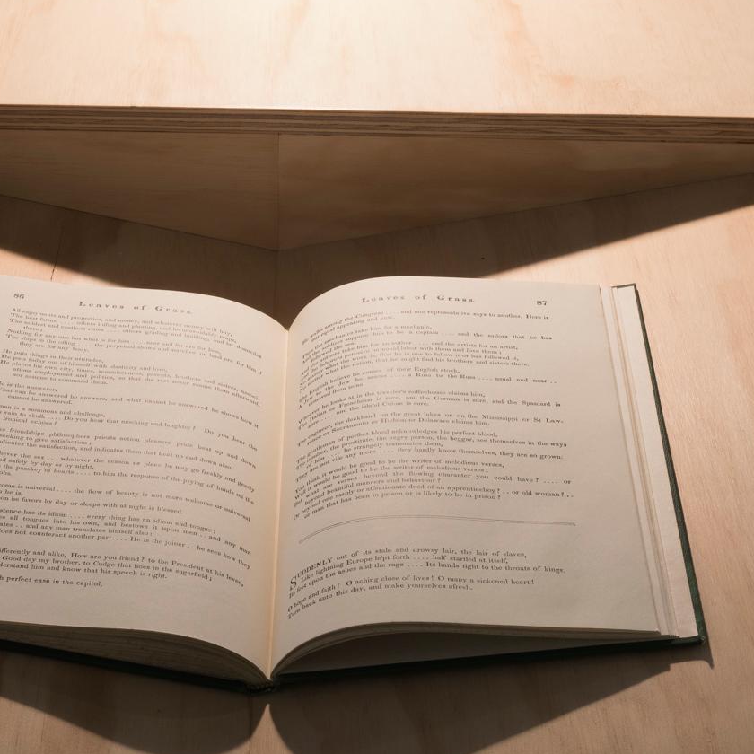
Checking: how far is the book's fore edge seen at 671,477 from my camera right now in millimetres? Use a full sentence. Looking through the camera, the book's fore edge seen at 671,477 is about 544 mm away.
